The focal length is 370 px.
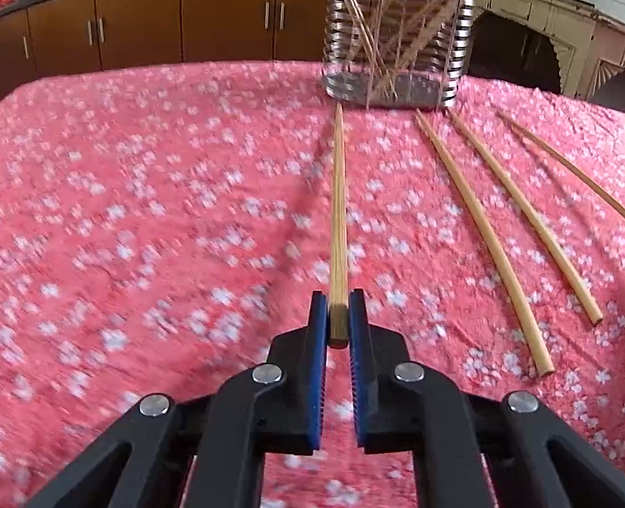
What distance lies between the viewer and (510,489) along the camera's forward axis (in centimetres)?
4.9

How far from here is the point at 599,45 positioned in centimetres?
55.8

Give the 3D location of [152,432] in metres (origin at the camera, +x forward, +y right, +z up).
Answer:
(0.059, -0.030, -0.034)

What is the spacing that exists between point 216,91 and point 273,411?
0.330 meters

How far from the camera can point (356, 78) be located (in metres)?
0.298

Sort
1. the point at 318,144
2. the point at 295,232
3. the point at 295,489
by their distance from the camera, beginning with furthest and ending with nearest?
1. the point at 318,144
2. the point at 295,232
3. the point at 295,489

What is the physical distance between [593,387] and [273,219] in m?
0.186

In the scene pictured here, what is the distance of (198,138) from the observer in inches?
10.16

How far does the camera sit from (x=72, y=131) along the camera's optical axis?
26.4 cm

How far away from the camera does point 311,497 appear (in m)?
0.102

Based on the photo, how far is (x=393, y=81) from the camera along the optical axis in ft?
0.988

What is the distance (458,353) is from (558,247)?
0.105 meters

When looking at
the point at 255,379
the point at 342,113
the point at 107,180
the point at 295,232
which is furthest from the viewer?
the point at 342,113

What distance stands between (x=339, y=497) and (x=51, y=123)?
1.230 ft

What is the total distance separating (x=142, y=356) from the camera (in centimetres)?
13.4

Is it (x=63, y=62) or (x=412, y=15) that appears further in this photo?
(x=63, y=62)

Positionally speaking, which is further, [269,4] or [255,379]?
[269,4]

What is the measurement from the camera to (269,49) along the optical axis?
48.92 inches

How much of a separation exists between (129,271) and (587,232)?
0.940 ft

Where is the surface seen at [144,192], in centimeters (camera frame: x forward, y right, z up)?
(20.8, -10.5, 3.5)

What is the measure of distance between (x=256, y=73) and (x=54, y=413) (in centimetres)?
36.9

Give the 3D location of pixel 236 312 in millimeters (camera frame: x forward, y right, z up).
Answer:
(154, -32, -25)
